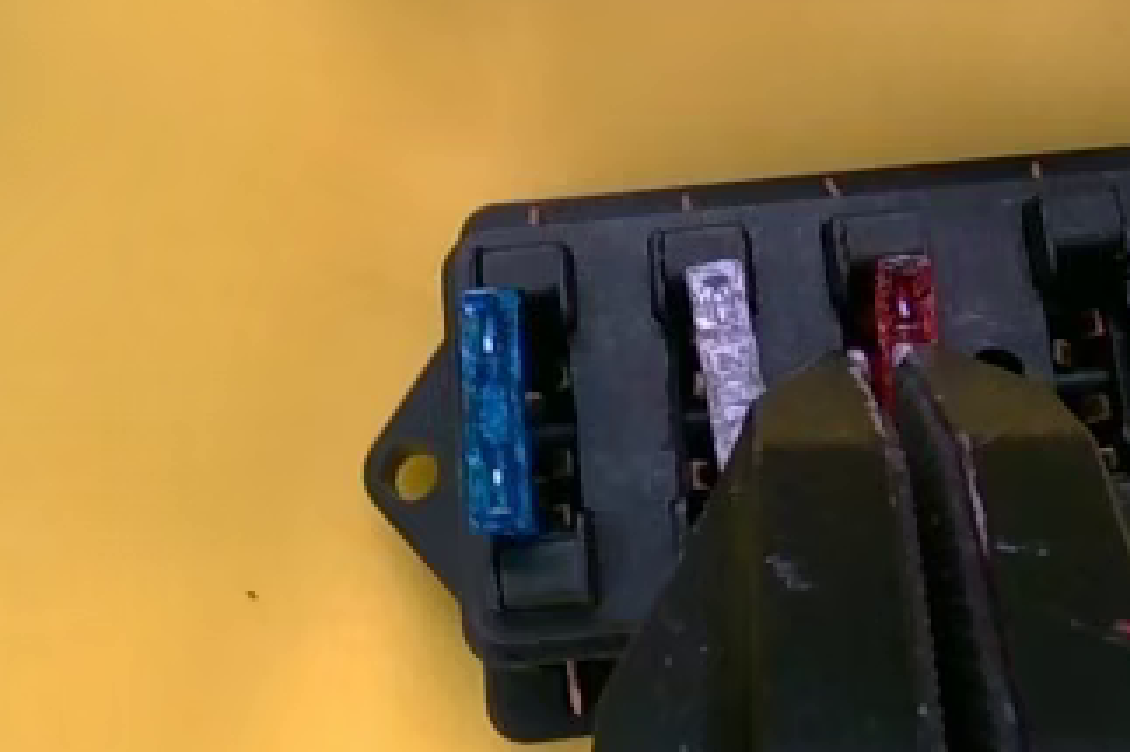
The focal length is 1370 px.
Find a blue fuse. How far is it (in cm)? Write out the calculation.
Location: (495, 372)
Edge pixels: (484, 288), (502, 536)
Span in the image = √((502 − 484)² + (536 − 288)²) = 249 px
Real span ≈ 2.0 cm
Distance from the camera = focal length × real span / span in the image = 1370 × 2.0 / 249 = 11.0 cm
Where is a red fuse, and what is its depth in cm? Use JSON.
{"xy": [907, 274], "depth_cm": 11.5}
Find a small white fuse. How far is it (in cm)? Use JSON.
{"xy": [729, 351], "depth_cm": 11.3}
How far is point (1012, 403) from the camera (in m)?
0.087
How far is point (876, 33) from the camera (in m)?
0.152
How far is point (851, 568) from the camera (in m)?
0.068
